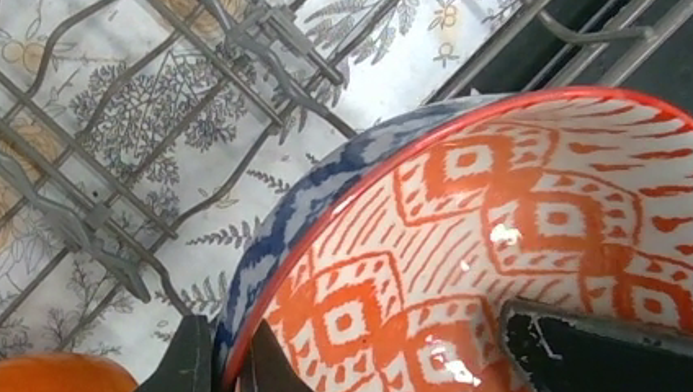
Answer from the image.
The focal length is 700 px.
Point x=31, y=319 is at a depth of 31 centimetres.
The picture puts point x=90, y=222 at a depth of 30 centimetres.
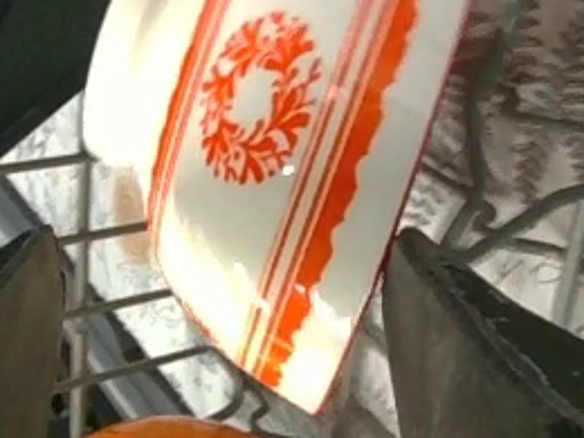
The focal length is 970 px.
Point x=508, y=70 is at a depth of 23 centimetres.
The picture puts point x=299, y=171 at a depth of 15 centimetres.
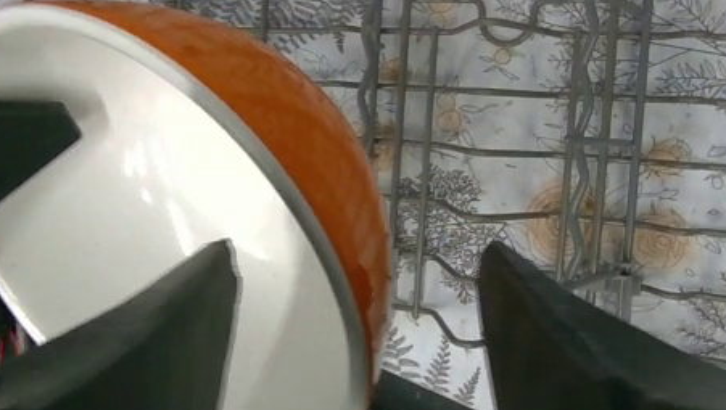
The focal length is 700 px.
Point x=84, y=41 is at a depth of 14 centimetres.
The picture puts point x=475, y=360 at a depth of 36 centimetres.
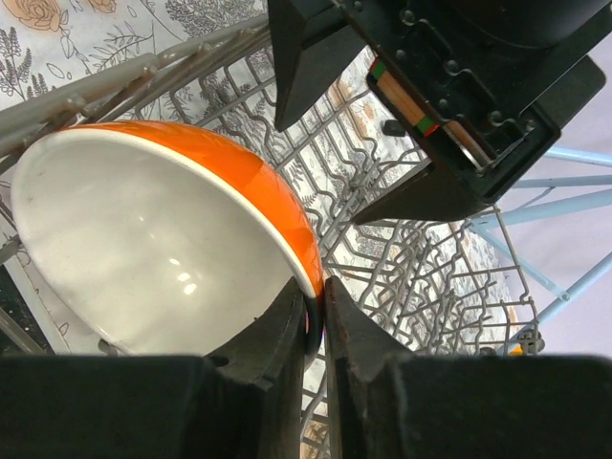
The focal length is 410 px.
Point x=349, y=98 is at a depth of 44 centimetres.
The picture puts point x=392, y=279 at a depth of 43 centimetres.
